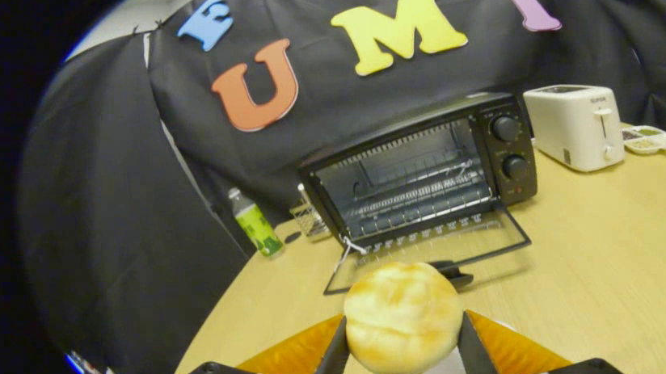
How far apart are the round bread bun at 402,318 and the plastic bottle at 255,223 in real space, point to point? Answer in centimeters. Format: JSON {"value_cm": 53}
How far apart are the white pop-up toaster at 576,125 and pixel 502,299 in real space, point to point? Answer in centimeters. Format: JSON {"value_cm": 33}
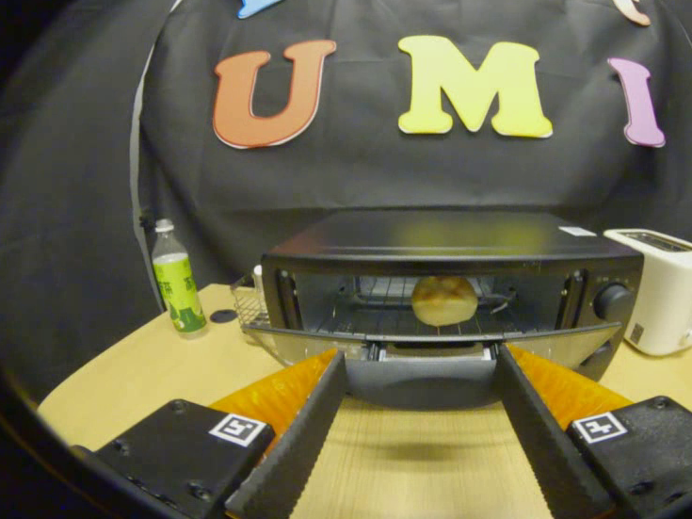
How far apart are pixel 372,59 and pixel 237,204 in real space, point to point? Answer in centimeters. Format: JSON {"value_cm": 48}
How far apart are pixel 399,429 and pixel 388,257 in real space, point to point? Answer in centimeters. Format: JSON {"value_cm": 19}
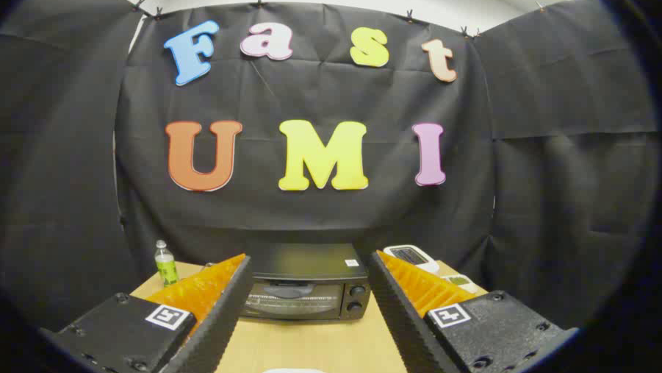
How far apart are the black toaster oven at 306,282 and the small green-labelled bottle at 164,264 in real space, point to point? Answer in centimeters. Format: JSON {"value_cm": 42}
How far apart are the wooden table at 306,345 and pixel 410,187 in real space, point to point? Answer in centimeters. Format: JSON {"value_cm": 76}
